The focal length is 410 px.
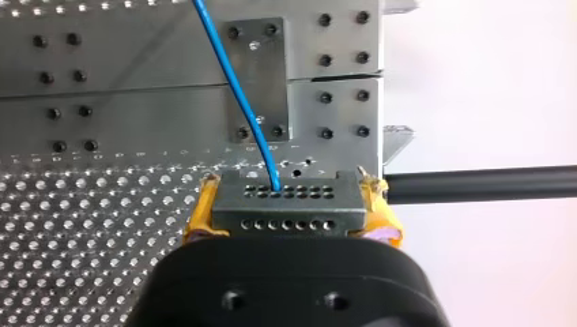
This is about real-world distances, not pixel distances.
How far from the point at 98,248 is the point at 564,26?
476 millimetres

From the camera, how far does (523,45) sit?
370mm

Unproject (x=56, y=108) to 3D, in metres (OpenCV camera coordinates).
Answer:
(-0.212, -0.060, 0.373)

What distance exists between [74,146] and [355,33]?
272 mm

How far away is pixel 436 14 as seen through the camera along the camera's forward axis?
368 millimetres

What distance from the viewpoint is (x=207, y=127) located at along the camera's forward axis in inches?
14.73

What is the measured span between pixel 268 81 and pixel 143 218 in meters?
0.177

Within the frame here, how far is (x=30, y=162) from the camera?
15.09 inches

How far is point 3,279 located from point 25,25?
0.250m

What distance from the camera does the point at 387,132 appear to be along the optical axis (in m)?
0.374

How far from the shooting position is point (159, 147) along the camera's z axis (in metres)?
0.381

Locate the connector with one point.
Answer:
(285, 217)

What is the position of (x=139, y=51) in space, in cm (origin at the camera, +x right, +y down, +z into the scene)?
(-13.5, -11.0, 36.8)

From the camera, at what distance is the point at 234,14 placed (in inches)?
13.83

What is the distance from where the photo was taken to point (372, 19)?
34.1cm
